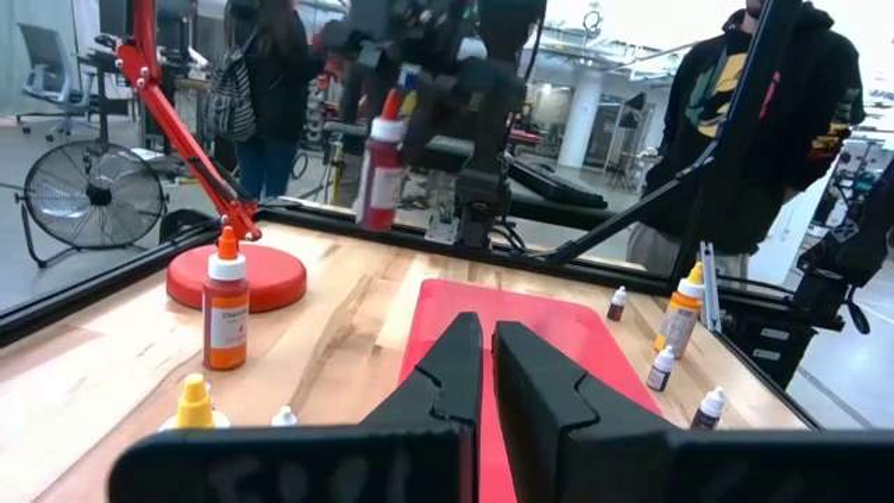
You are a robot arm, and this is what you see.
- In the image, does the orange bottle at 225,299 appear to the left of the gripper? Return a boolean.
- true
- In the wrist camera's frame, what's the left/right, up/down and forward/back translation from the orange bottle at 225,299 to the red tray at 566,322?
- 11.9 inches to the right / 1.4 inches down / 4.6 inches forward
